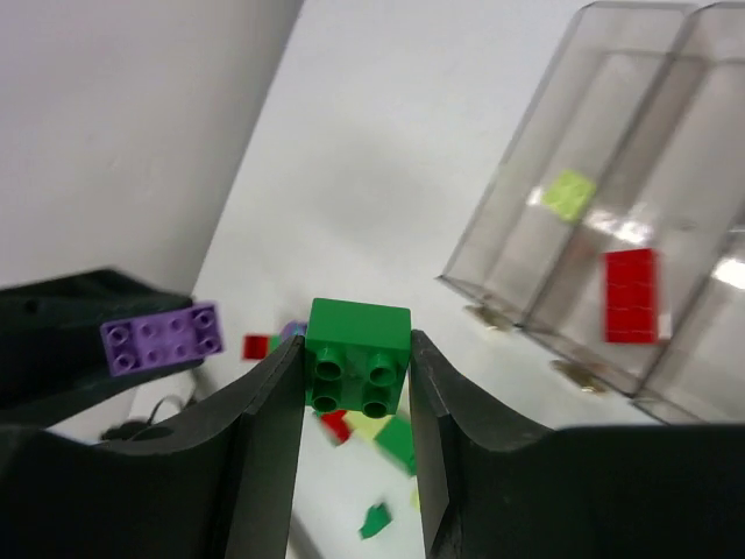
If this photo were rotated 180 degrees, which side would the purple brick near (177, 337) be on, right or left?
right
Suppose a depth sensor's output is colored so far things are bright and near things are dark. Which of the purple brick near (177, 337) or the green lego brick near (357, 342) shows up brighter?
the purple brick
From this camera angle, which side of the green lego brick near (357, 342) should you avoid searching to find the purple brick near (177, 337): right or left?
right
